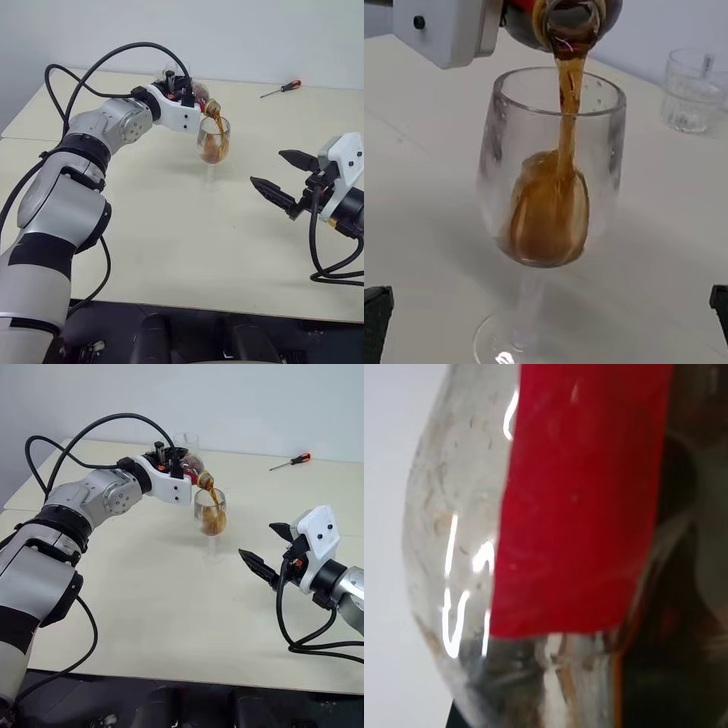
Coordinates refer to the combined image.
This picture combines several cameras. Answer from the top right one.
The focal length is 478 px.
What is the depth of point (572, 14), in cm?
19.0
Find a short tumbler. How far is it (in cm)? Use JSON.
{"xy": [699, 86], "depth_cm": 55.4}
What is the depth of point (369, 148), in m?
0.513
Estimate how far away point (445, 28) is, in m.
0.190
